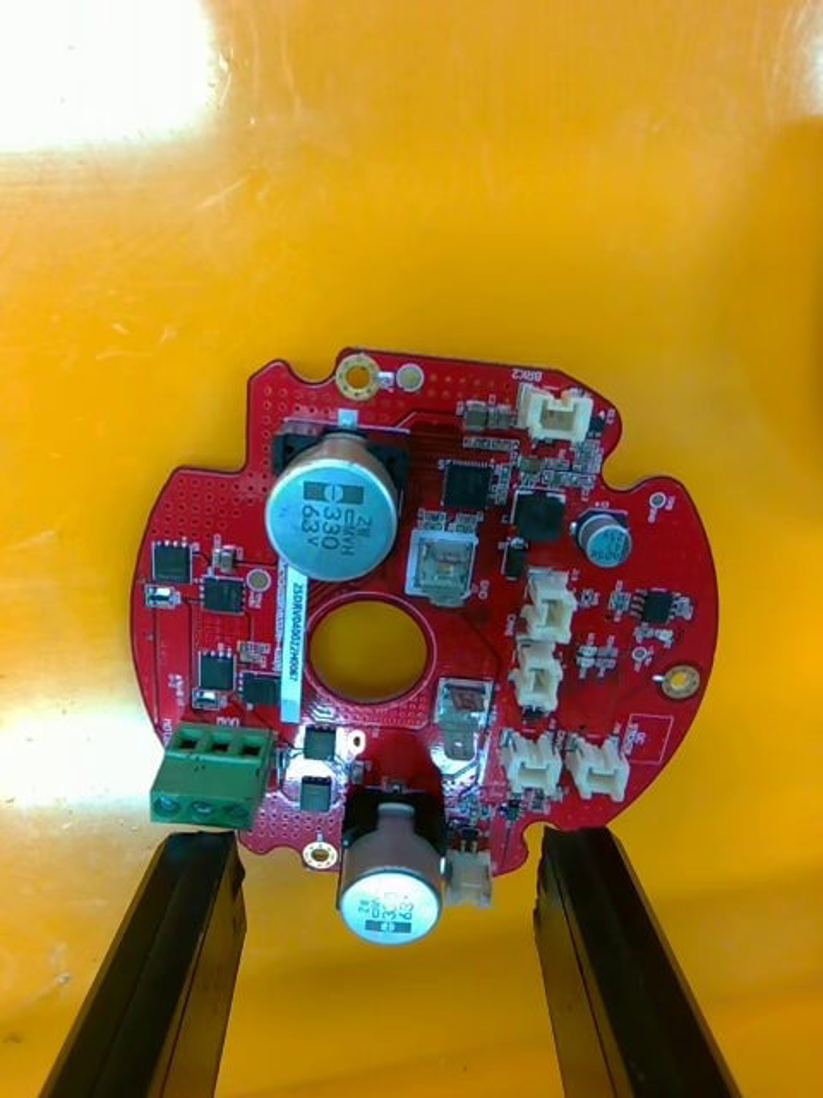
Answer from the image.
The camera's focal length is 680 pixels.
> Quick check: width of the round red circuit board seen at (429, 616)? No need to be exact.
0.09 metres
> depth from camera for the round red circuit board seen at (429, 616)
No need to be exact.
0.10 metres
